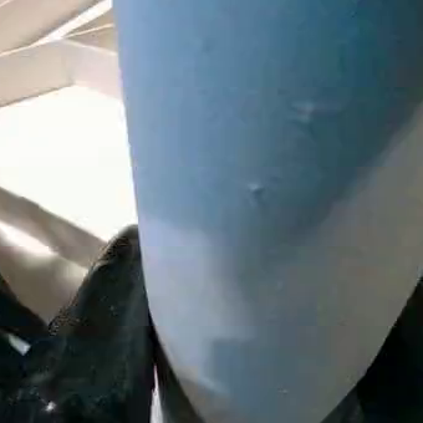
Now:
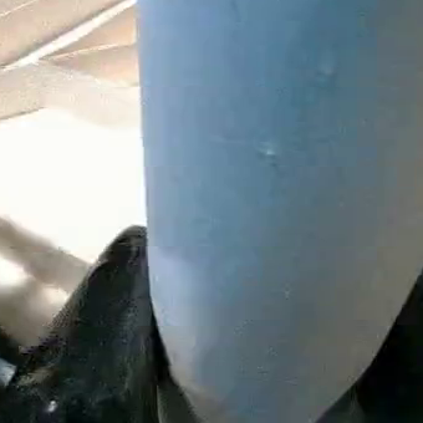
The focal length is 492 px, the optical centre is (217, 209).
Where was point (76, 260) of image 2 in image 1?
[95, 240]
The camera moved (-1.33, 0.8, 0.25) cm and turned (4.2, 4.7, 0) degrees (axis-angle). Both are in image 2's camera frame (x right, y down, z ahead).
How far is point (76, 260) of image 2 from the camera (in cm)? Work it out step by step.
Same point in image 1: (95, 240)
Lens distortion: small
With the camera's turn undone = (95, 240) rotated by (-4.2, -4.7, 0) degrees = (50, 278)
Disparity in x = 50 - 76 = -26 px
Pixels from centre = 50 - 217 = -167 px
Depth = (focal length * move right - pixels from centre * move ahead) / disparity = (492 * (-1.33) - (-167) * 0.25) / (-26) = (-654.36 - (-41.75)) / (-26) = -612.61 / (-26) = 23.6 cm
